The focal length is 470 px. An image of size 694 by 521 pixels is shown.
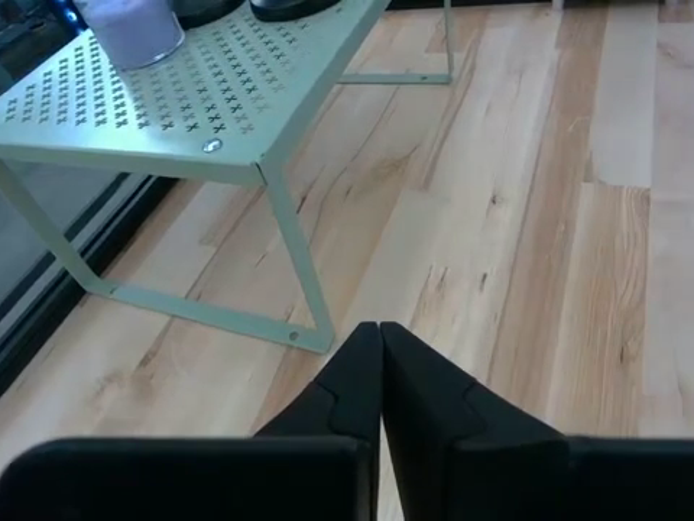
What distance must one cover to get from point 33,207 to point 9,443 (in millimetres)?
164

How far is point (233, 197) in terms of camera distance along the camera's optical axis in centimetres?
43.4

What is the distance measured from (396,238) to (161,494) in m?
0.329

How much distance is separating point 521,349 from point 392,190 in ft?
0.566

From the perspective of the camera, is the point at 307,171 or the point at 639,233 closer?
the point at 639,233

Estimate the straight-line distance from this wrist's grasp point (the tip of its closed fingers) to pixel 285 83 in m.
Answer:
0.167

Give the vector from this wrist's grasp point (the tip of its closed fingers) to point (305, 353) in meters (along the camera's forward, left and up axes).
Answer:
(0.200, 0.036, -0.042)

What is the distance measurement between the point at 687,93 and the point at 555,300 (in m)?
0.242

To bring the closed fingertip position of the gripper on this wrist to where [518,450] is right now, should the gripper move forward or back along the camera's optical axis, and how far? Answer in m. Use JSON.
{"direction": "back", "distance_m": 0.067}

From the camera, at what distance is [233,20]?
30.0 cm

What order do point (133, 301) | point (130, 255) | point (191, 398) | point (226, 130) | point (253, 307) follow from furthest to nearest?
point (130, 255) > point (133, 301) > point (253, 307) > point (191, 398) > point (226, 130)

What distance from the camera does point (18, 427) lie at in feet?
1.046

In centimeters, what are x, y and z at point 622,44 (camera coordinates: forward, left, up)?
(45.6, -26.7, 20.9)

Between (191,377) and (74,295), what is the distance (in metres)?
0.150

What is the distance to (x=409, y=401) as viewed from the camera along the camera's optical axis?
7.7cm

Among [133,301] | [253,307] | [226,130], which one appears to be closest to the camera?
[226,130]

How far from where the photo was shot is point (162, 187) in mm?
456

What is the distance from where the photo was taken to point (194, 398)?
0.305 meters

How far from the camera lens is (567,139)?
1.271ft

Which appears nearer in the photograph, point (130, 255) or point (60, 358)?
point (60, 358)

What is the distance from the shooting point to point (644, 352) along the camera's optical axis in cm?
26.3

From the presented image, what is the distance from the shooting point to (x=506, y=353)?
0.919 ft

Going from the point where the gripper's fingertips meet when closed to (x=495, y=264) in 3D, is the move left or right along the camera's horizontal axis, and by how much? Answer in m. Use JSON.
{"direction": "right", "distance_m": 0.093}

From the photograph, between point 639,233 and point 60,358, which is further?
point 60,358

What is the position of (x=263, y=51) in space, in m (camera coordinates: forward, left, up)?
(0.260, 0.046, 0.116)

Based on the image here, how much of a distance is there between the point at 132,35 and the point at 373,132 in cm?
23.7

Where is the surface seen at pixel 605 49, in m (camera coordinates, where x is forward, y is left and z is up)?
(0.455, -0.249, 0.203)
